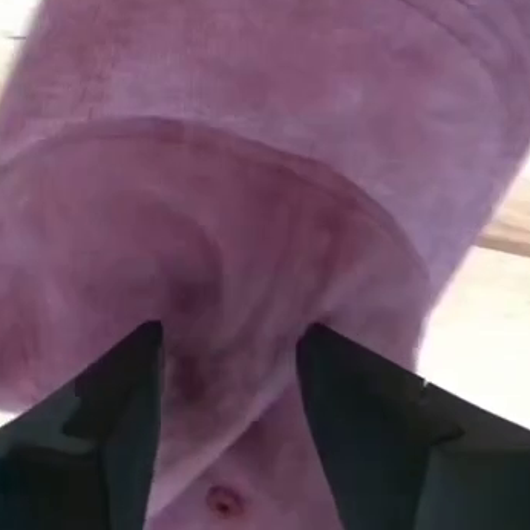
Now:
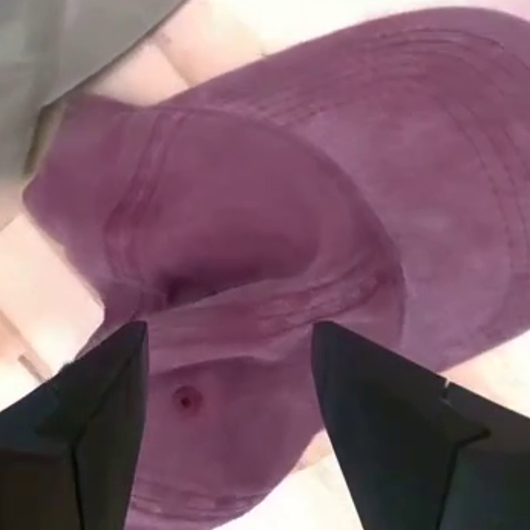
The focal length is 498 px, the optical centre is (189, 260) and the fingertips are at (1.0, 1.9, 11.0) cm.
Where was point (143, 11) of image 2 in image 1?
out of view
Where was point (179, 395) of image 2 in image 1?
[215, 499]
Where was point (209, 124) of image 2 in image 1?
[14, 185]
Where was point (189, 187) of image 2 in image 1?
[41, 284]
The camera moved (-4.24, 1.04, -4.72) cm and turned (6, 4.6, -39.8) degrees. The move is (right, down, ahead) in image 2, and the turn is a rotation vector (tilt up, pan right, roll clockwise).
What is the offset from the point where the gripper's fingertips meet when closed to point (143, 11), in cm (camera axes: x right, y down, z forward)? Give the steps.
In image 1: out of view, so can't triangulate
Depth by eye: about 18.5 cm
Right of the camera = (x - centre x) * depth / focal length = (143 - 189) * 18.5 / 498 = -1.7 cm
Down from the camera = (y - centre y) * depth / focal length = (11 - 260) * 18.5 / 498 = -9.2 cm
From the fingertips = (right, down, depth) - fingertips = (-1.7, -9.2, 18.5) - (1.0, 1.9, 11.0) = (-2.7, -11.1, 7.5) cm
Between the fingers? no
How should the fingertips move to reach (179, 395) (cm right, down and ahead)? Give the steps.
In image 1: (215, 499)
Lens distortion: small
Corrected for the turn = (215, 499) rotated by (-6, -4.6, 39.8) degrees = (-10, 510)
Shift in x = -10 - 179 = -189 px
Pixels from centre = -10 - 189 = -199 px
Depth = (focal length * move right - pixels from centre * move ahead) / shift = (498 * (-4.24) - (-199) * (-4.72)) / (-189) = (-2111.52 - 939.28) / (-189) = -3050.8 / (-189) = 16.1 cm
Right of the camera = (x - centre x) * depth / focal length = (179 - 189) * 16.1 / 498 = -0.3 cm
Down from the camera = (y - centre y) * depth / focal length = (395 - 260) * 16.1 / 498 = 4.4 cm
From the fingertips = (right, down, depth) - fingertips = (-0.3, 4.4, 16.1) - (1.0, 1.9, 11.0) = (-1.3, 2.5, 5.1) cm
Between the fingers? no
